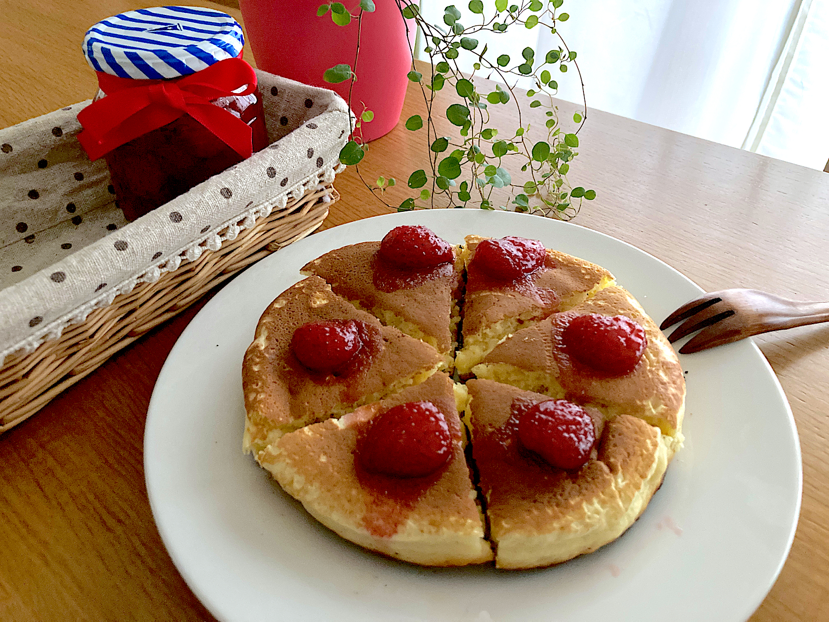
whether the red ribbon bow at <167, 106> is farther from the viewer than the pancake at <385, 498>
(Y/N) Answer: Y
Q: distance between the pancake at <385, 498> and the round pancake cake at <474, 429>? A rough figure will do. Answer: ~40 mm
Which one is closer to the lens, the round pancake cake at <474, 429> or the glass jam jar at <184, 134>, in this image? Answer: the round pancake cake
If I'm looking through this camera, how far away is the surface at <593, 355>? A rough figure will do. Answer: ~265 mm
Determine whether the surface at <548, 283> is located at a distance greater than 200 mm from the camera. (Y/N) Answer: Y
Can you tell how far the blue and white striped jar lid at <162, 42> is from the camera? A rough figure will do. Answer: ~300 mm
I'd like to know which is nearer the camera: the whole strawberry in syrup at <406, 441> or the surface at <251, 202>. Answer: the whole strawberry in syrup at <406, 441>
